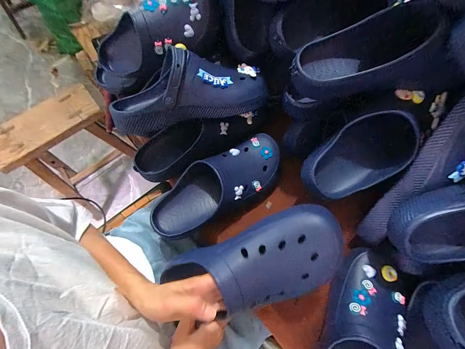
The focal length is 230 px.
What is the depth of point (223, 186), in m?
0.397
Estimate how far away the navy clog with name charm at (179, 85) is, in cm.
39.2
